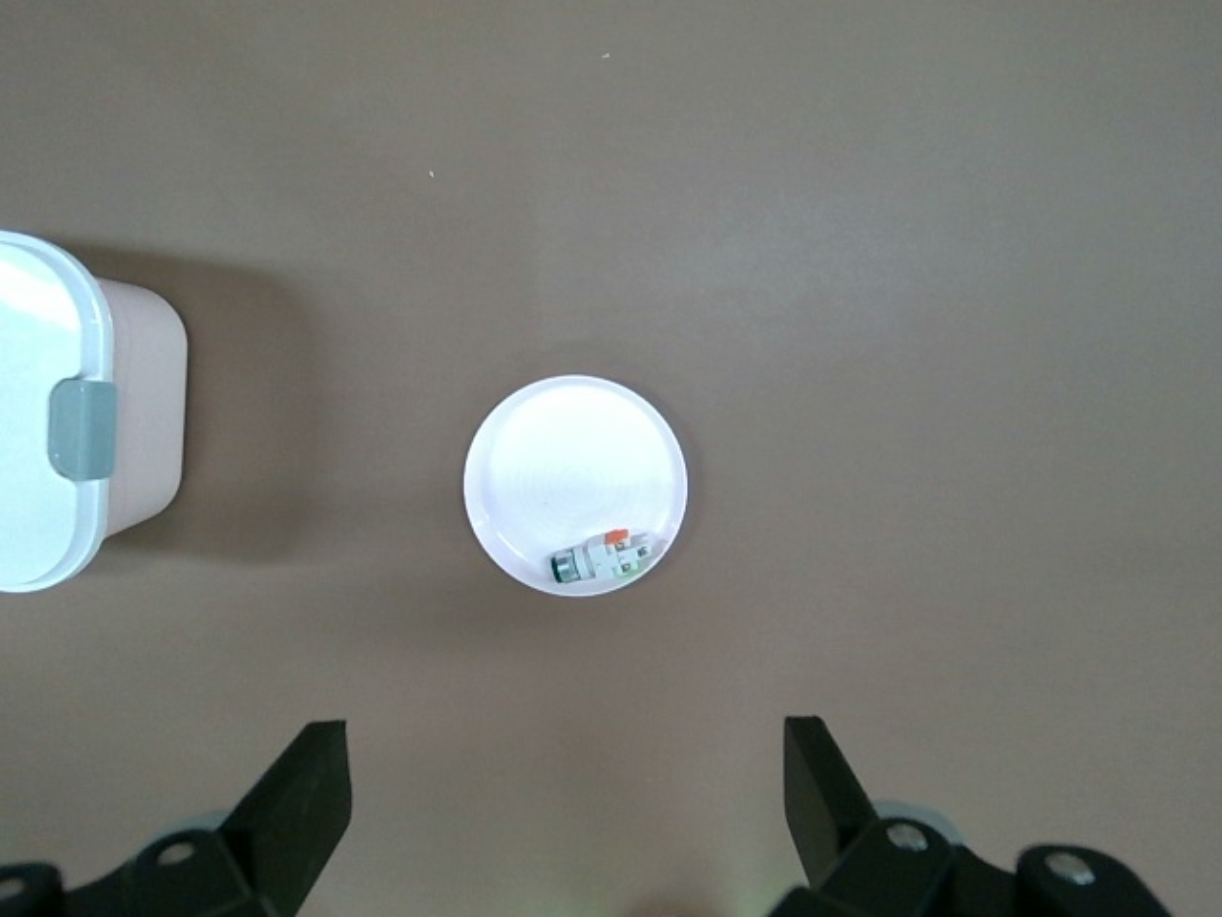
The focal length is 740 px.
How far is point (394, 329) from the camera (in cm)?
61.6
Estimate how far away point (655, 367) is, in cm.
61.4
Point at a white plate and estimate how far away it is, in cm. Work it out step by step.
Position in the image: (575, 459)
Endpoints: (464, 486), (686, 486)
Apparent span = 686 - 464 = 222 px
True span ≈ 18.4 cm
Distance = focal length × true span / apparent span = 740 × 18.4 / 222 = 61.3 cm
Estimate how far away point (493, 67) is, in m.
0.586
